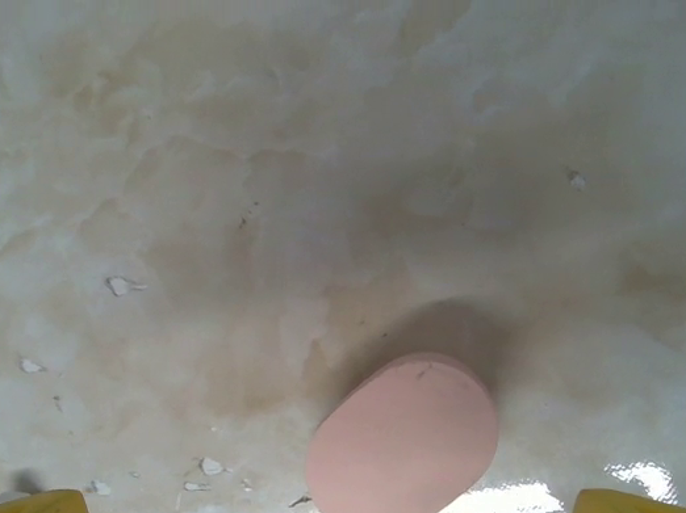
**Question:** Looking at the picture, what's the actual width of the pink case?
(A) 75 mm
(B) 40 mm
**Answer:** B

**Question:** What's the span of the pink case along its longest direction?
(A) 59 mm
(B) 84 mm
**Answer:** A

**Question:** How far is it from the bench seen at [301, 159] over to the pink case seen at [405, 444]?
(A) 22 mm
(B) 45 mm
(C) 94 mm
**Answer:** C

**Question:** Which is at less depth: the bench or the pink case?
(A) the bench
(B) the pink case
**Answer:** B

